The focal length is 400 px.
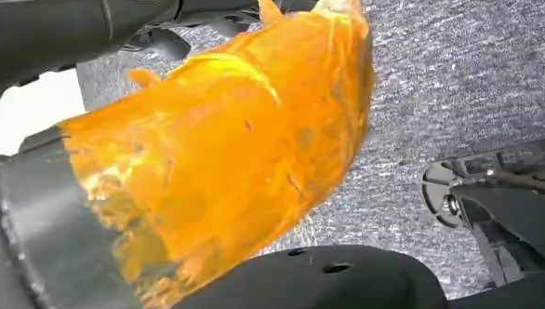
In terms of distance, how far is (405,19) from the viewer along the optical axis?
0.56 m

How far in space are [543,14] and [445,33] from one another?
10.5 cm

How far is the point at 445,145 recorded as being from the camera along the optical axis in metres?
0.56

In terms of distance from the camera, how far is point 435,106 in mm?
561

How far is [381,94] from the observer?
0.60 m

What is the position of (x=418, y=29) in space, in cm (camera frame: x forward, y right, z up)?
(55.3, 19.8, 17.2)

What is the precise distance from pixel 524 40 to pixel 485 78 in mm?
59

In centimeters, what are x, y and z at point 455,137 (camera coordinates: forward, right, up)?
(55.5, 24.4, 2.4)

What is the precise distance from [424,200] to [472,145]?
105 millimetres

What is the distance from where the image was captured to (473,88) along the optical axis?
1.732 feet

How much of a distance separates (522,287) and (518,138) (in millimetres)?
394

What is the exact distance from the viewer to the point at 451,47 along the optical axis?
0.53m

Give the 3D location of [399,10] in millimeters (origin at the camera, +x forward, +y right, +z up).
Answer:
(563, 177, 202)

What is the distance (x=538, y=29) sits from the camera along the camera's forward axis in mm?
473

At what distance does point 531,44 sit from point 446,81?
10.1cm

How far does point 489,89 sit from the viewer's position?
0.52m

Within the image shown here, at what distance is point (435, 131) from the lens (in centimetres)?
56.9

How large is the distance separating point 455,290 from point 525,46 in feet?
1.13
